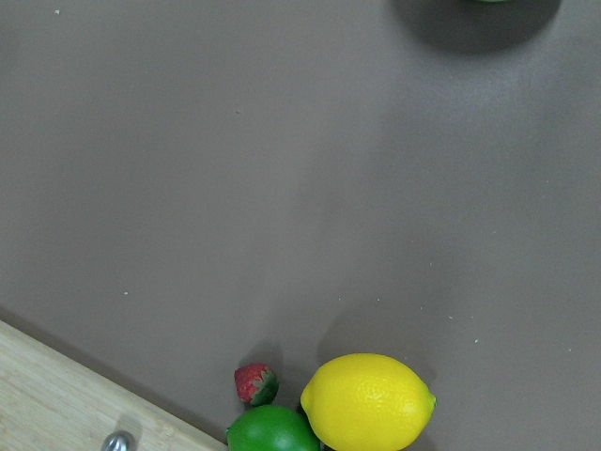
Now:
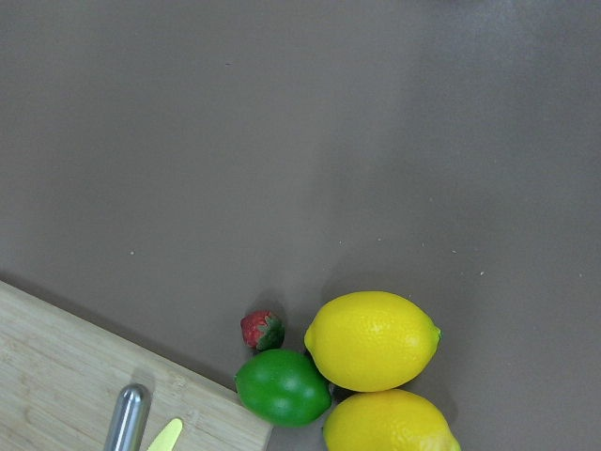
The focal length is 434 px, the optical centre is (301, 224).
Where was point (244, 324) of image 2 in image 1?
[238, 377]
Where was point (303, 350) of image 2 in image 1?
[297, 407]
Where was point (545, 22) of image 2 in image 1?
[547, 103]
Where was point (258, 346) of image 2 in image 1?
[253, 401]
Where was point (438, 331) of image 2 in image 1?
[433, 399]
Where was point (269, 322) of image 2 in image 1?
[264, 378]
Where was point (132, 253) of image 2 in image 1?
[126, 293]
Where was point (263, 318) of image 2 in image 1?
[259, 373]
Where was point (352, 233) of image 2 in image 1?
[352, 291]
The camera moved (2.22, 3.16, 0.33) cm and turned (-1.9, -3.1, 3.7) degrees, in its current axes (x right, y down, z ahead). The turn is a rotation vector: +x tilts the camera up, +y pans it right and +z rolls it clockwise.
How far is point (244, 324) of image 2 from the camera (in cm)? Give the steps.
In image 1: (238, 377)
Lens distortion: small
Without the rotation = (238, 377) rotated by (1.9, 3.1, -3.7) degrees = (272, 363)
Disparity in y = 363 - 324 = 39 px
Pixels from centre = 363 - 224 = 139 px
Depth = (focal length * move down - pixels from centre * move ahead) / disparity = (434 * 3.16 - 139 * 0.33) / 39 = (1371.44 - 45.87) / 39 = 1325.57 / 39 = 34.0 cm
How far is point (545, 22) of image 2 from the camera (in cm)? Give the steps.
In image 1: (547, 103)
Lens distortion: small
Without the rotation = (547, 103) rotated by (1.9, 3.1, -3.7) degrees = (573, 66)
Disparity in y = 66 - 22 = 44 px
Pixels from centre = 66 - 224 = -158 px
Depth = (focal length * move down - pixels from centre * move ahead) / disparity = (434 * 3.16 - (-158) * 0.33) / 44 = (1371.44 - (-52.14)) / 44 = 1423.58 / 44 = 32.4 cm
